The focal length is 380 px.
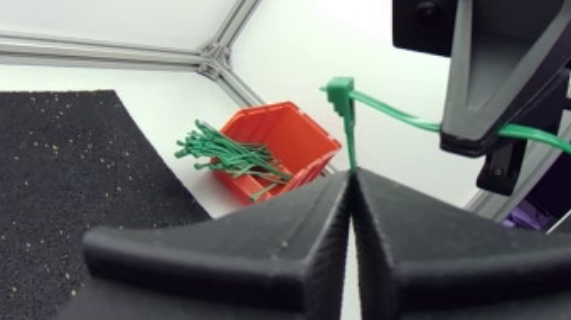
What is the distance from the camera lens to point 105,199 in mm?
449

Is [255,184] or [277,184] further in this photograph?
[277,184]

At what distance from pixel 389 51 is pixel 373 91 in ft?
0.309

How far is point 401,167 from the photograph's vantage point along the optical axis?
0.796m

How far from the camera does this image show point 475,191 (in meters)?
0.732

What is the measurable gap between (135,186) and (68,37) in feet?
1.055

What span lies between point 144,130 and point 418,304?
633mm

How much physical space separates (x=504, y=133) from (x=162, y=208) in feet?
1.575

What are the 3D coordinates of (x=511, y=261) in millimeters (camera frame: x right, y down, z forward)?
(24, 13, 37)

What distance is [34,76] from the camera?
51.8 cm

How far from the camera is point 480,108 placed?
0.088 metres

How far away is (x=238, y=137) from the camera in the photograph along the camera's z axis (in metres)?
0.657

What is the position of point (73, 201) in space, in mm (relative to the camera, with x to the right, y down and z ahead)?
(-256, 62, 412)

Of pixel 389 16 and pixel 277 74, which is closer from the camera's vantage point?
pixel 389 16

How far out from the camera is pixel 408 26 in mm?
184

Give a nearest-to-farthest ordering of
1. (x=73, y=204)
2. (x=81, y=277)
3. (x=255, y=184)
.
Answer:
(x=81, y=277)
(x=73, y=204)
(x=255, y=184)

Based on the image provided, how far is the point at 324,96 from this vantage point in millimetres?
847

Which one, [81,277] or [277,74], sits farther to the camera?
[277,74]

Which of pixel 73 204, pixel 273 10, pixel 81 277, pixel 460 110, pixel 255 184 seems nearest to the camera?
pixel 460 110

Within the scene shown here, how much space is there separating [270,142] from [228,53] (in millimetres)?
295

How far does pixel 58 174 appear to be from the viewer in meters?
0.423

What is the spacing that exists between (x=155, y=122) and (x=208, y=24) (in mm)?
339

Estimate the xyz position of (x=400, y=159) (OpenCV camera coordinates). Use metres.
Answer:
(0.243, 0.002, 0.794)
